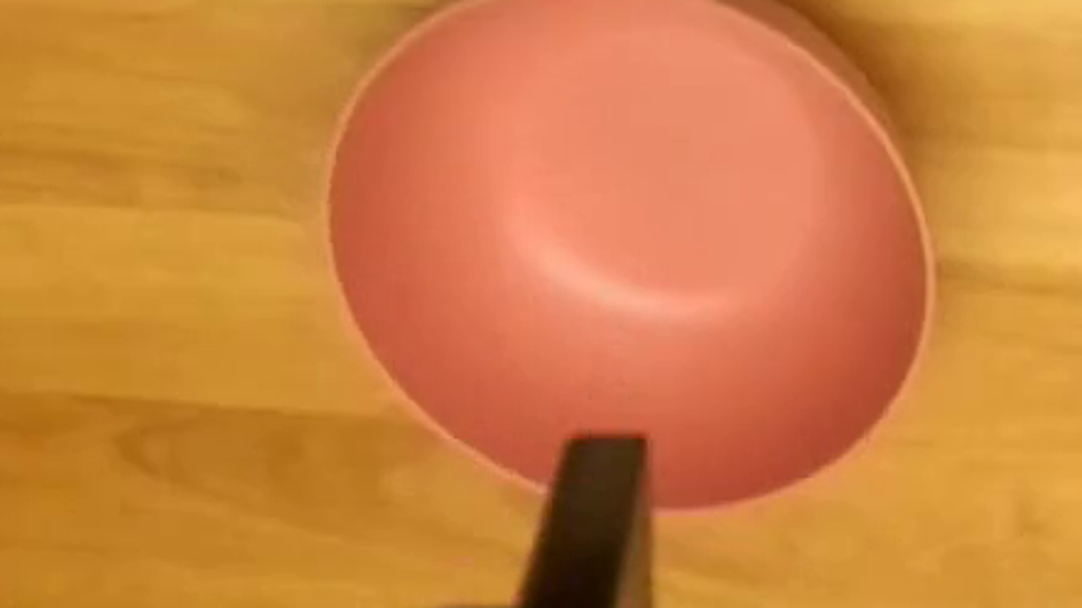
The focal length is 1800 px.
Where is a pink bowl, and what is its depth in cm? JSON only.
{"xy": [629, 236], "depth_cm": 56.1}
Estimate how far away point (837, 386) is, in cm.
53.5
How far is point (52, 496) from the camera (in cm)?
66.8
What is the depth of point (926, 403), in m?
0.58
